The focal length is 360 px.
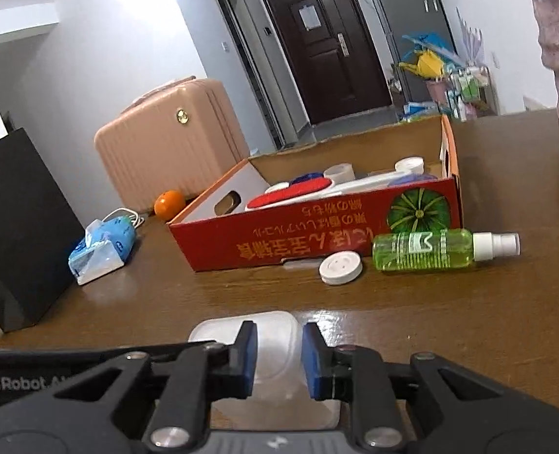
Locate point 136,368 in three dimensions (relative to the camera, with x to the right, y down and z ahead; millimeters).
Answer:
(-36, 35, 80)

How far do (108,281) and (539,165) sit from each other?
65.2 centimetres

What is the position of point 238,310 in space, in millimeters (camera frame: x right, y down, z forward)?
(-40, 80, 339)

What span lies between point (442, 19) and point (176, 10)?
6.976 ft

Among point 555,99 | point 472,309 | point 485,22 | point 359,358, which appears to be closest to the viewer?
point 359,358

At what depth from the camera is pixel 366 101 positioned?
14.767 feet

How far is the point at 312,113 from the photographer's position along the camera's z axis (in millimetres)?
4772

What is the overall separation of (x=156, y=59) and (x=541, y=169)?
3036 millimetres

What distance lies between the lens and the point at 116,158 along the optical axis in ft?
2.38

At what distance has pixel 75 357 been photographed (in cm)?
16.7

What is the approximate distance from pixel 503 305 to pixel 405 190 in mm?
123

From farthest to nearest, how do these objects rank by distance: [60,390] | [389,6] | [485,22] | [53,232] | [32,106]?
[32,106] > [389,6] > [485,22] > [53,232] > [60,390]

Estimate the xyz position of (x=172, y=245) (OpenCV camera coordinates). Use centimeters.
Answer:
(-17.2, 2.9, 56.3)

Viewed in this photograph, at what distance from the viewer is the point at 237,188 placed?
54.0cm

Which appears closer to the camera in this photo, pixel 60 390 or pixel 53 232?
pixel 60 390

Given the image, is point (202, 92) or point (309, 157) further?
point (202, 92)

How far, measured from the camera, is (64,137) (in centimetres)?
337.1

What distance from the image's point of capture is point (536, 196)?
31.5cm

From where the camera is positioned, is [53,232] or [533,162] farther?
[53,232]

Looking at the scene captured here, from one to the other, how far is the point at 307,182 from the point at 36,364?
402mm

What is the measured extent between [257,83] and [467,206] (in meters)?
3.72

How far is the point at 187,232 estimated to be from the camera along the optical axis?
0.41 meters

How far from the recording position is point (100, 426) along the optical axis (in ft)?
0.17
